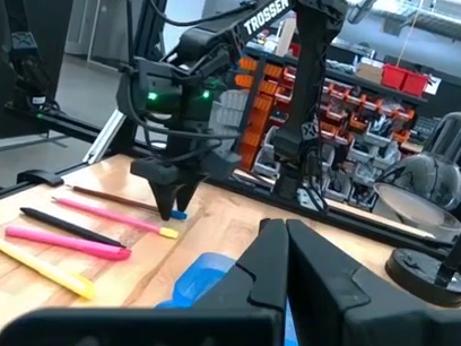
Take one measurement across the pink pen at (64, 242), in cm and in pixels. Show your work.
Physical size ≈ 13.5 cm
Edge pixels: (5, 230), (129, 256)
Apparent size = sqrt((129 - 5)^2 + (256 - 230)^2) = 127 px
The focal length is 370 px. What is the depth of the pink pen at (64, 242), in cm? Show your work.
Depth = focal length * physical size / apparent size = 370 * 13.5 / 127 = 39.3 cm
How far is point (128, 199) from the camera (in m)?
0.569
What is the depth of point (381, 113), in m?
2.076
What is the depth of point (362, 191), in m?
2.155
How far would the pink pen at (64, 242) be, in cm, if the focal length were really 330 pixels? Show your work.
Depth = focal length * physical size / apparent size = 330 * 13.5 / 127 = 35.1 cm
